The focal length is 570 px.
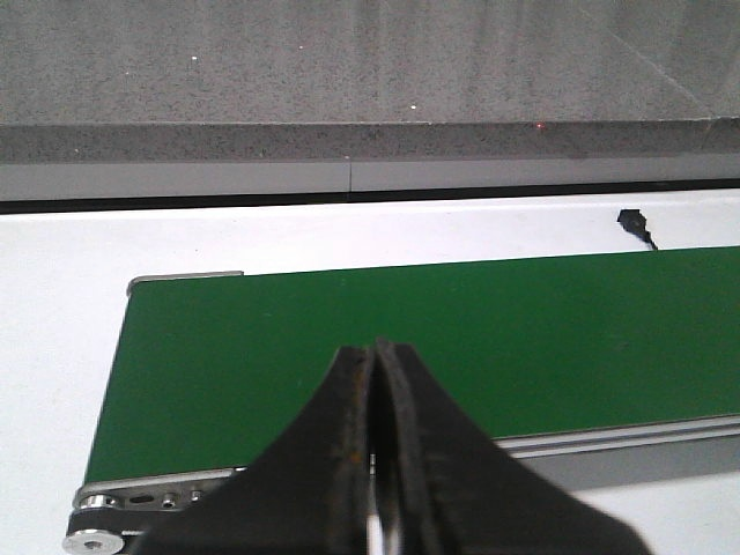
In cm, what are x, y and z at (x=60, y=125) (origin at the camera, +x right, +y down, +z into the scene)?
(-27.6, -11.3, 50.9)

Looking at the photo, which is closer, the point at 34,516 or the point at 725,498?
the point at 34,516

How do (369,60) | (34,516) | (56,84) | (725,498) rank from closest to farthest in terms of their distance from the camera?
1. (34,516)
2. (725,498)
3. (56,84)
4. (369,60)

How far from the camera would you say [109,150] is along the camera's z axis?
53.1 centimetres

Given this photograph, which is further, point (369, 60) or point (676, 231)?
point (369, 60)

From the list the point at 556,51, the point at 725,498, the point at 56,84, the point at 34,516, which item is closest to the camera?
the point at 34,516

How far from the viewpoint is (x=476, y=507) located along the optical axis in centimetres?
6.2

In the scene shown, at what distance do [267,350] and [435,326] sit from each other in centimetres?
11.3

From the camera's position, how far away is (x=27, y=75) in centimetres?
57.8

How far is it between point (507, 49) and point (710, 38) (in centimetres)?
30.8

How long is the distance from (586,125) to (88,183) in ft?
1.637

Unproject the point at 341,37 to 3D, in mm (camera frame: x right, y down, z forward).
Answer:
(-37, -267, 711)

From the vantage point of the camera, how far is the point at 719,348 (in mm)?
380

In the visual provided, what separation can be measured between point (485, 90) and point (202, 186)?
315 millimetres

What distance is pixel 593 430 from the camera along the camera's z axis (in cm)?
33.1

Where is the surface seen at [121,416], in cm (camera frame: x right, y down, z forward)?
(-14.0, 9.3, 32.1)

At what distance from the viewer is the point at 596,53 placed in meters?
0.713

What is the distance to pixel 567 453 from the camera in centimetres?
33.5

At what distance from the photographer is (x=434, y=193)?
62.1 cm

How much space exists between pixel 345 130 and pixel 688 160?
389 mm

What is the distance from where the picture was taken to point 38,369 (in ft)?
1.383

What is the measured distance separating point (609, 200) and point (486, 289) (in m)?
0.298

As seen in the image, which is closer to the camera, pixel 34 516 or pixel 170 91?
pixel 34 516
